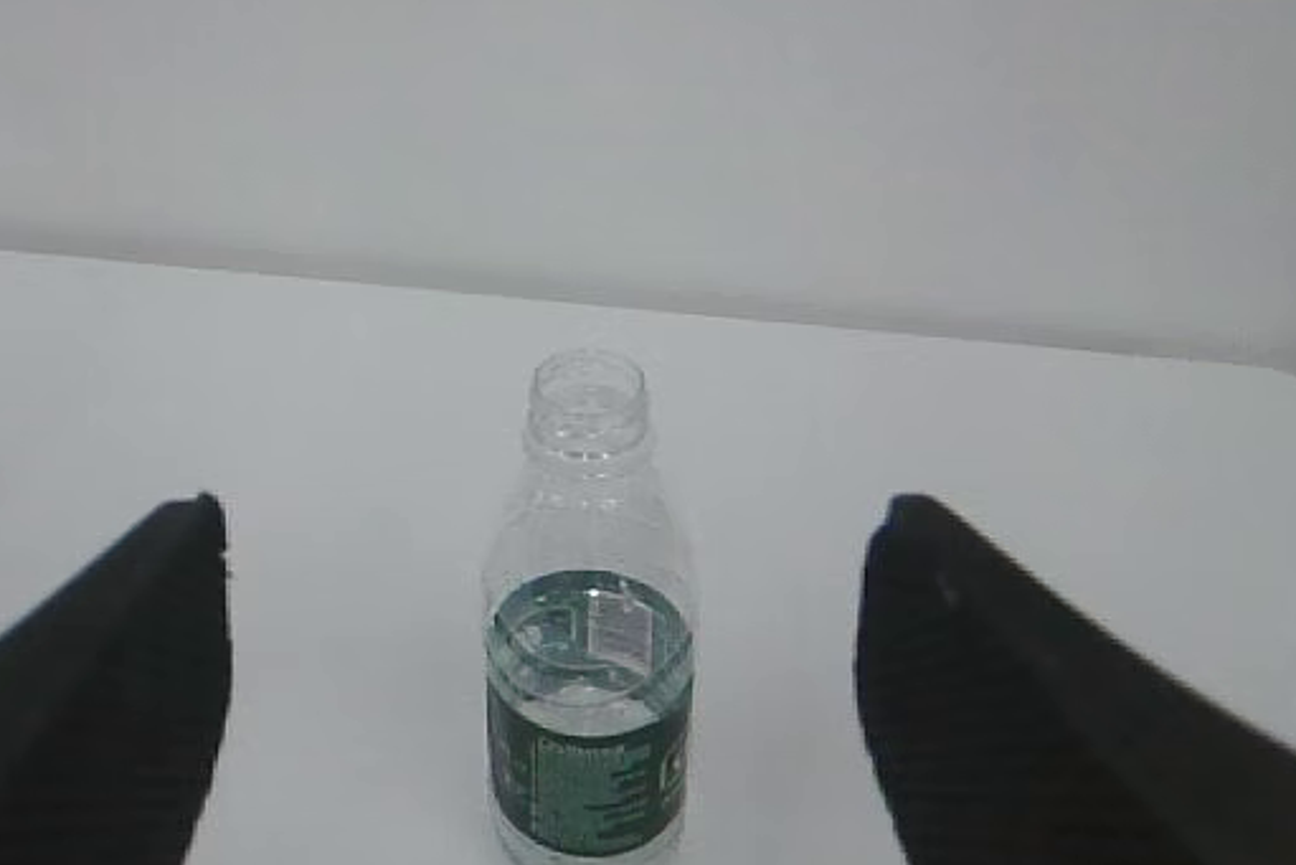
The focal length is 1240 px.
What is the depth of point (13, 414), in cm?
56.5
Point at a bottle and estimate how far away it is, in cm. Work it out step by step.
Position in the image: (584, 579)
Endpoints: (484, 625), (694, 619)
Span in pixels = sqrt((694 - 484)^2 + (625 - 619)^2) = 210 px
Actual span ≈ 5.6 cm
Distance from the camera = focal length * actual span / span in pixels = 1240 * 5.6 / 210 = 33.1 cm
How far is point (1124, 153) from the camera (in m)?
0.573
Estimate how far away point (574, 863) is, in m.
0.361
